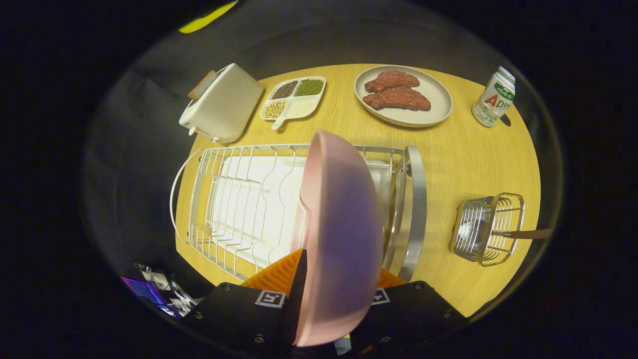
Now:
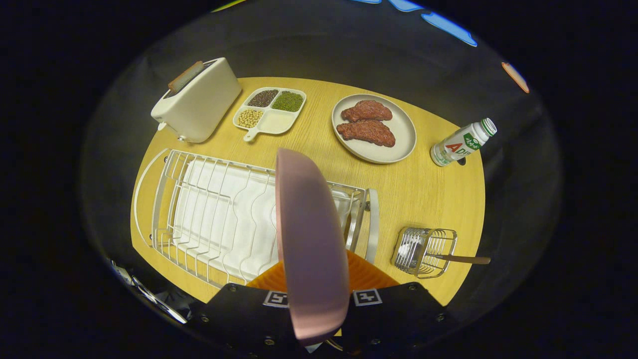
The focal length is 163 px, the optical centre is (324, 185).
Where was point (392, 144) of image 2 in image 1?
[427, 107]
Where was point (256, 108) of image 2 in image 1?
[280, 100]
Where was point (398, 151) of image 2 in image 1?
[437, 113]
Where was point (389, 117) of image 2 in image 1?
[416, 83]
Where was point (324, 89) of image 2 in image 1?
[343, 71]
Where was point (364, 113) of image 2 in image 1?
[389, 82]
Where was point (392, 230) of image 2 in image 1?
[449, 206]
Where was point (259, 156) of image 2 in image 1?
[289, 141]
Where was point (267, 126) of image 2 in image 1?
[293, 112]
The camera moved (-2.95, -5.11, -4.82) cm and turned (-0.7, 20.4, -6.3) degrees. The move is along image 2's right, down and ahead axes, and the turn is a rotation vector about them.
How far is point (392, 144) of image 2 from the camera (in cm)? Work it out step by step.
Match in image 1: (427, 107)
Lens distortion: too large to triangulate
Estimated depth ≈ 32.4 cm
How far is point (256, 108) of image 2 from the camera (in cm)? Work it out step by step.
Match in image 1: (280, 100)
Lens distortion: too large to triangulate
Estimated depth ≈ 33.7 cm
